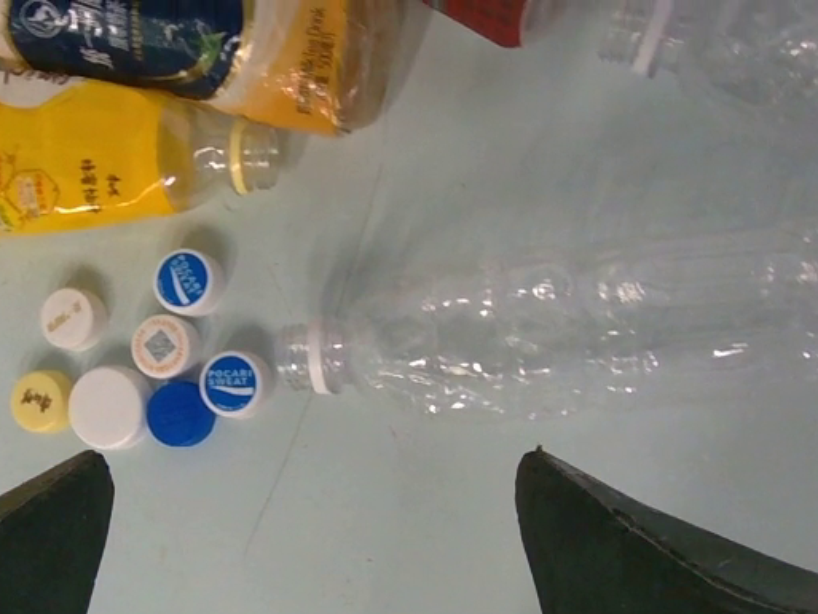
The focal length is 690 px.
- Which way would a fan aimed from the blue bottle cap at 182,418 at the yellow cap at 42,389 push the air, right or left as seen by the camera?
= left
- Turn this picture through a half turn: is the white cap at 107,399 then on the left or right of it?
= right
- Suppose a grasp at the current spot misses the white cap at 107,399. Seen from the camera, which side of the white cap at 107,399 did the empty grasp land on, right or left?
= right
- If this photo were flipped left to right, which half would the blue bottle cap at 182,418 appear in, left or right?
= right
